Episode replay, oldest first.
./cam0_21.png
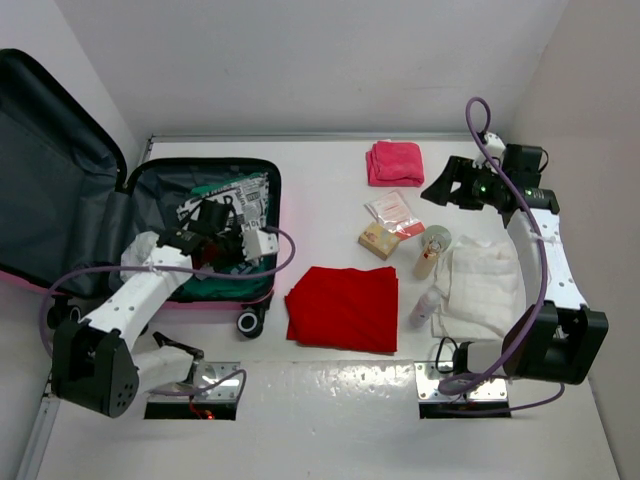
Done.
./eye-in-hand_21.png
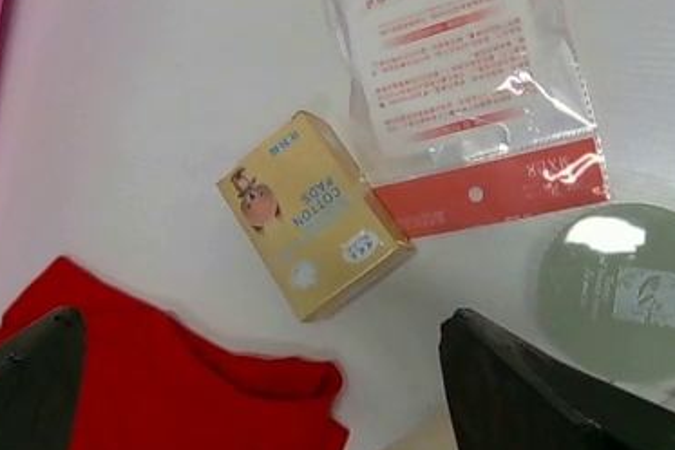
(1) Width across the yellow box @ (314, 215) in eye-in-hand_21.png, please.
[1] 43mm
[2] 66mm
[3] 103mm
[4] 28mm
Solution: [2]
